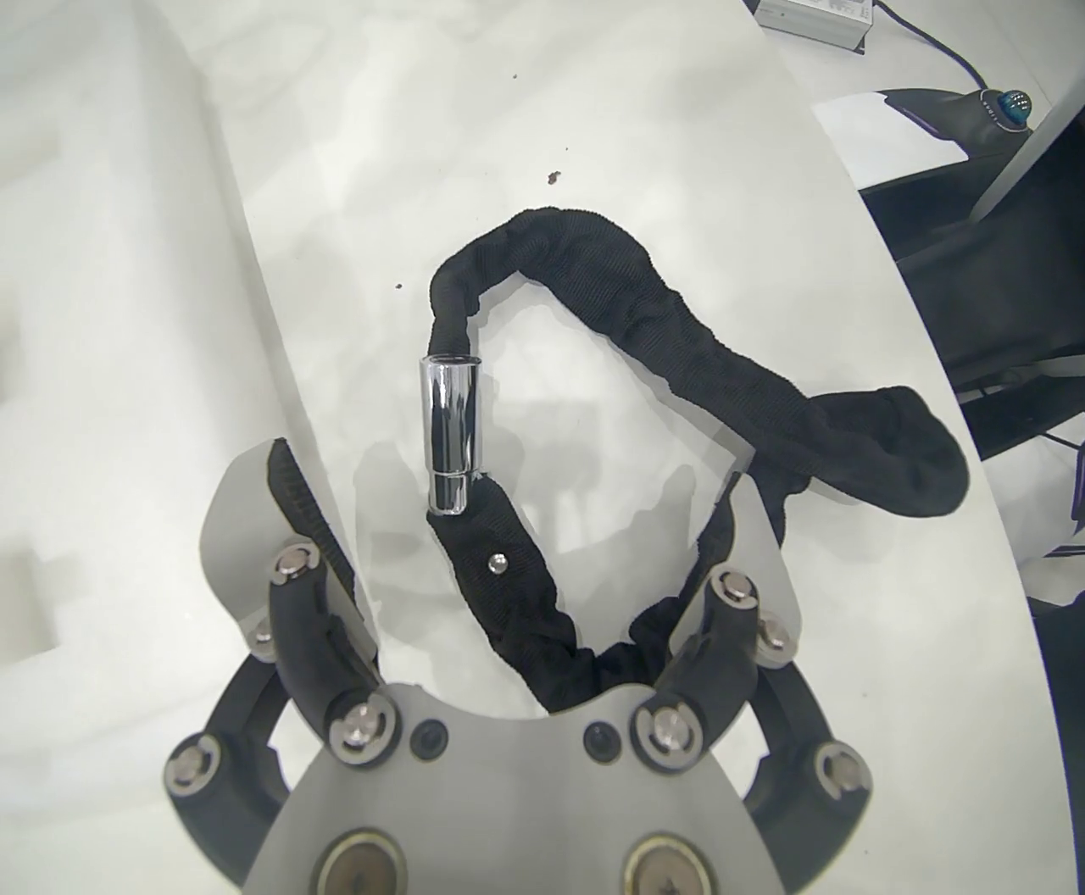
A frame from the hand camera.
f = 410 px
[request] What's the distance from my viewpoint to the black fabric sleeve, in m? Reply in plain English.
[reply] Around 0.140m.
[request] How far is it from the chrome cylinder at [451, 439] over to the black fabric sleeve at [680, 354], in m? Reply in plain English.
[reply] 0.084m
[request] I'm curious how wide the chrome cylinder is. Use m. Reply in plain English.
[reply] 0.017m wide.
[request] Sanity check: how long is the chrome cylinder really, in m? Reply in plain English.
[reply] Looks like 0.050m.
